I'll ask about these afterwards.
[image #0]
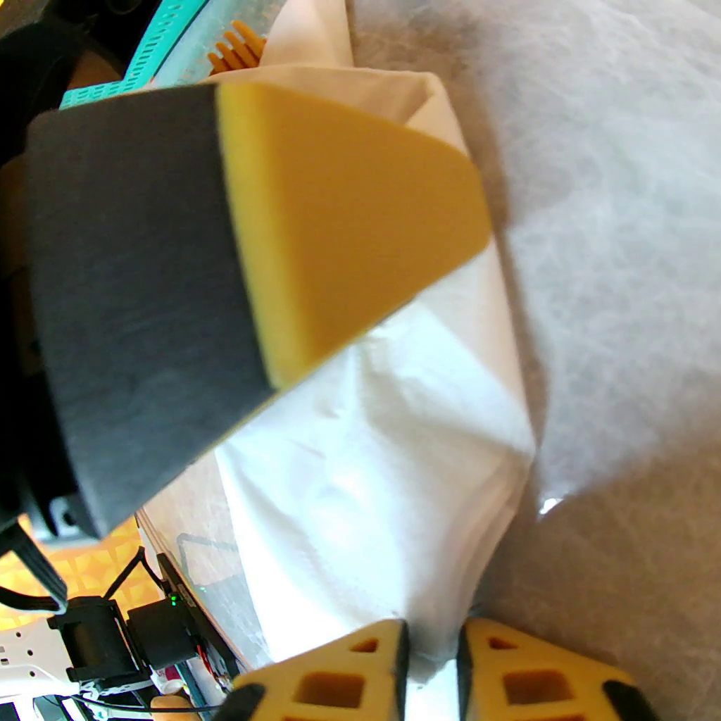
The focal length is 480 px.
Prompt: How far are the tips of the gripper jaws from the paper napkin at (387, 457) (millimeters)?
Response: 38 millimetres

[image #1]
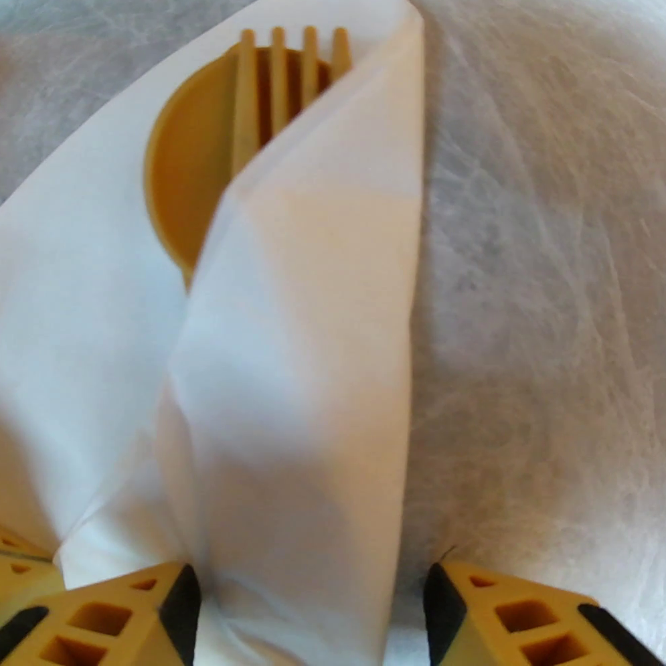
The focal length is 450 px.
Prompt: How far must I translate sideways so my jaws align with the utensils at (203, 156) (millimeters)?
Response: 20 millimetres left

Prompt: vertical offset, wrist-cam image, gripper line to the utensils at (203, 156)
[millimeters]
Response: 81 millimetres up

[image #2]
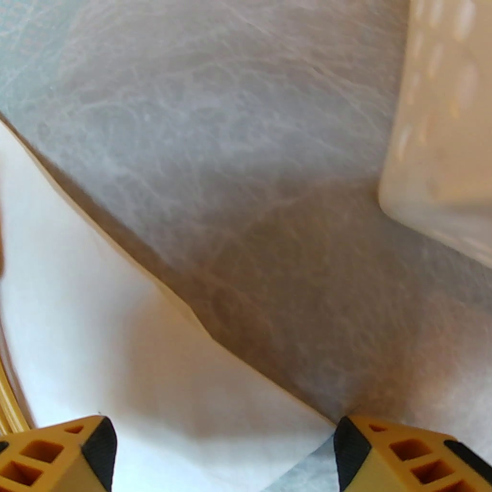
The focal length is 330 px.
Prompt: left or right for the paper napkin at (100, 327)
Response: Left

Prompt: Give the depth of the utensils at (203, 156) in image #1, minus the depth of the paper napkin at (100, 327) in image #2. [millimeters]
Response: -26 millimetres

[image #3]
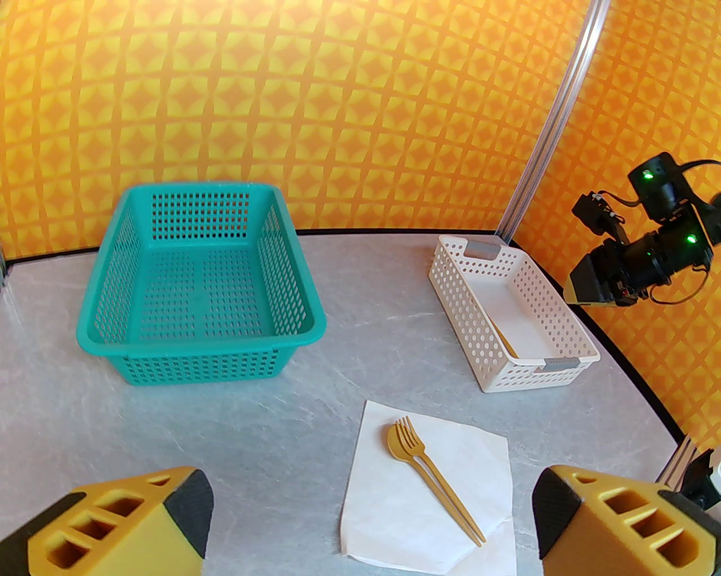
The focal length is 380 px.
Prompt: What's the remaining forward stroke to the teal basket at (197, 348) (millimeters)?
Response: 205 millimetres

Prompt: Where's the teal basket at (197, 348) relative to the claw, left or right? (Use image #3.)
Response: Left

